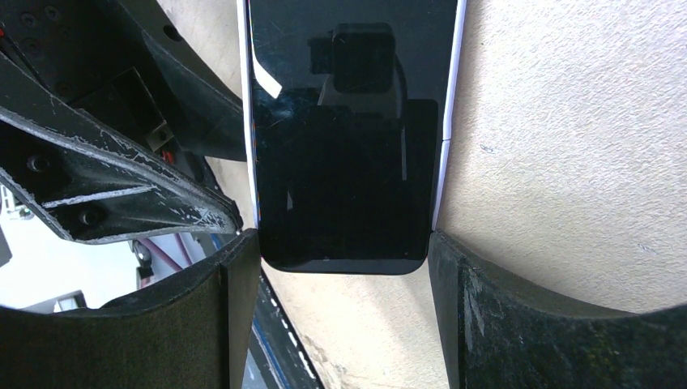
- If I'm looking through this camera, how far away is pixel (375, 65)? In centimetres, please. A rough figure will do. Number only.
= 12
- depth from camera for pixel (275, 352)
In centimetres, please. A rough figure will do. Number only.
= 33
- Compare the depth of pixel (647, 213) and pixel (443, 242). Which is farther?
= pixel (443, 242)
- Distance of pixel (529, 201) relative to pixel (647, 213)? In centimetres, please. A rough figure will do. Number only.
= 3
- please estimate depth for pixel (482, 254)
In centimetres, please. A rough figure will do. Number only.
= 14
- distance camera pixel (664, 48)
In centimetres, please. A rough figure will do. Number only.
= 9
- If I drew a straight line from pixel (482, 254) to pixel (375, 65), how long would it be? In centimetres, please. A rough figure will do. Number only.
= 8
